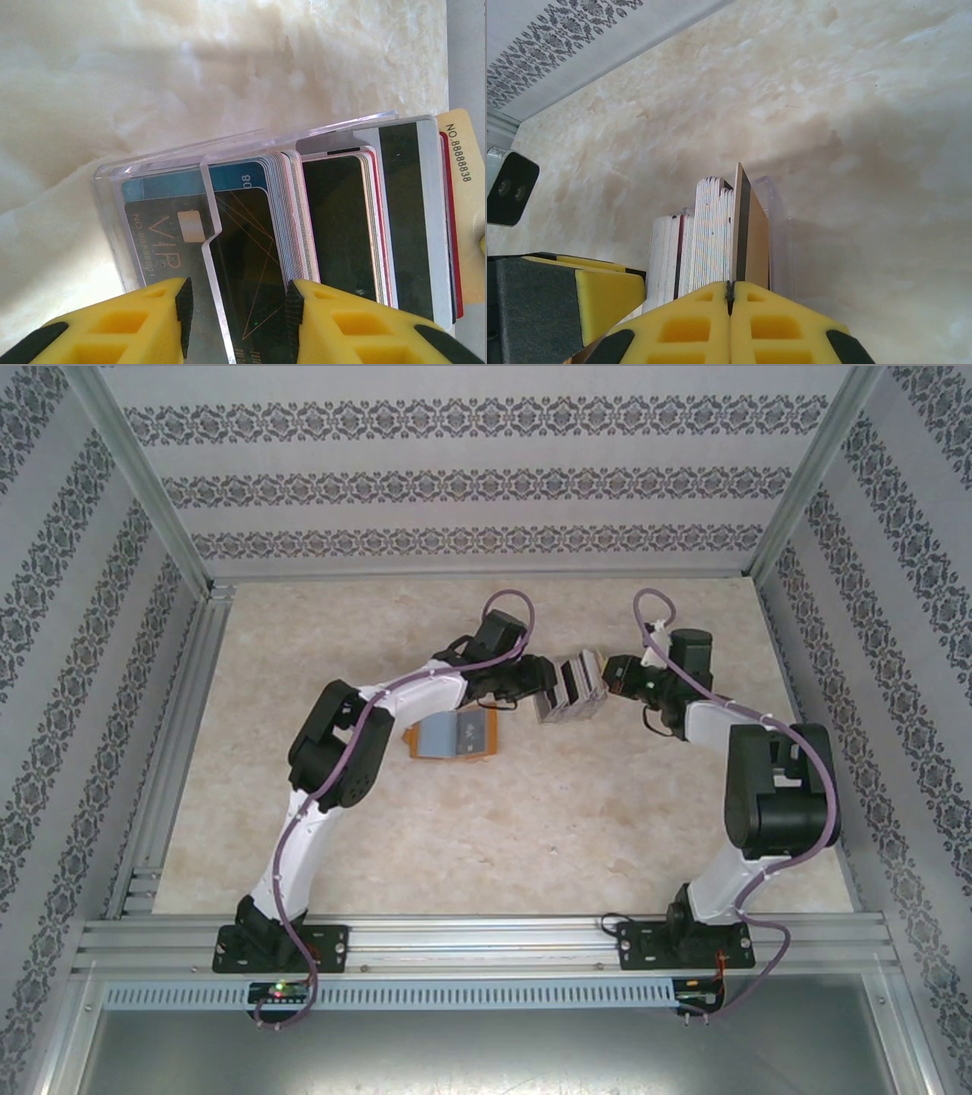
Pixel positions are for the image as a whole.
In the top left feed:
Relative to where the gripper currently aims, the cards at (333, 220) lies 1.4 inches right and 0.5 inches up.
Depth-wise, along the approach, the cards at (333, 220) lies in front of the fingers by 1.0 inches.
